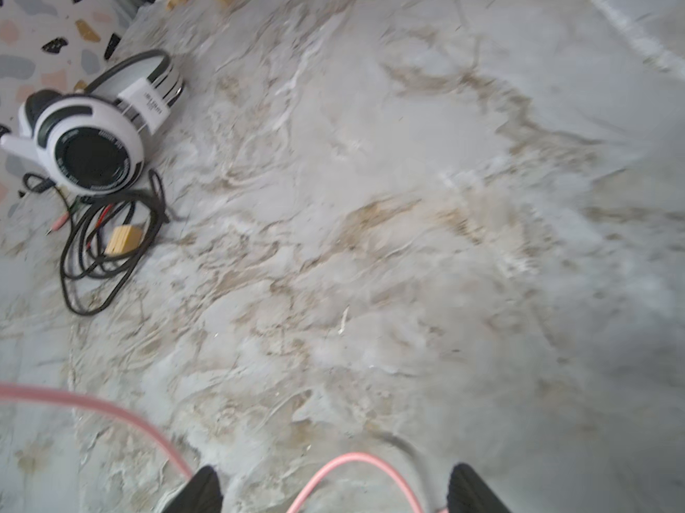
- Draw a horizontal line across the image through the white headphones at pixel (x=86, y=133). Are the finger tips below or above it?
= below
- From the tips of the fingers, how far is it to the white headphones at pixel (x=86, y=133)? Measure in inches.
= 16.0
